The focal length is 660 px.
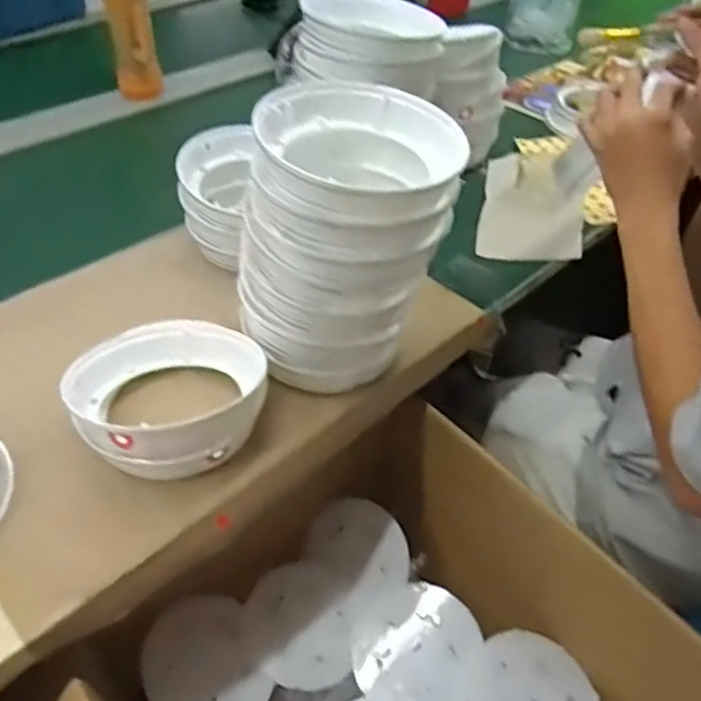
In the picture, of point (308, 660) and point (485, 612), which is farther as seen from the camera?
point (485, 612)

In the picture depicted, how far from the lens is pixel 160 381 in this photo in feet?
1.900

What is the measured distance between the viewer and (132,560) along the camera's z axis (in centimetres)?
48.5

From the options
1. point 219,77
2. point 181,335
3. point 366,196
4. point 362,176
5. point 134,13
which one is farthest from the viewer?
point 219,77

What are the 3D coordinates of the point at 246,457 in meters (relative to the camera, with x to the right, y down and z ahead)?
(-0.086, 0.089, 0.547)

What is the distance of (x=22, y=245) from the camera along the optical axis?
1.083m

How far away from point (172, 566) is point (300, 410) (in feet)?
0.550

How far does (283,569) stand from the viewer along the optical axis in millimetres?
729

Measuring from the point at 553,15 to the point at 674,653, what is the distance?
1.133m

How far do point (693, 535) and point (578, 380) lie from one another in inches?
11.65

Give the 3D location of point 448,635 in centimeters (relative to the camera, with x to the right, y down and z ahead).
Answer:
(9.8, 28.6, 66.3)

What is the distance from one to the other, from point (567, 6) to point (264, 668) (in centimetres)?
122.8

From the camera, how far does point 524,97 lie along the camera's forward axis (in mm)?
1067

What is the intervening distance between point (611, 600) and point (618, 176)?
378mm

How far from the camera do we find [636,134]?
1.832ft

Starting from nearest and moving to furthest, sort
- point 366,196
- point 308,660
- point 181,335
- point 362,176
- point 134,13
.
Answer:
point 366,196
point 362,176
point 181,335
point 308,660
point 134,13

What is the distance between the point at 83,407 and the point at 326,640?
35.2cm

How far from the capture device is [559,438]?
0.760 m

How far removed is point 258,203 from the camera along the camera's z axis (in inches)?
19.75

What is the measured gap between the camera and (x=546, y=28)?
4.112 ft

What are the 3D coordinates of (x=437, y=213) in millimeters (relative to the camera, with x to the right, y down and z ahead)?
(66, -103, 495)

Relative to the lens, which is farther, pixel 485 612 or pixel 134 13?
pixel 134 13

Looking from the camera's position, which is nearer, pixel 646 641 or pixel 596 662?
pixel 646 641
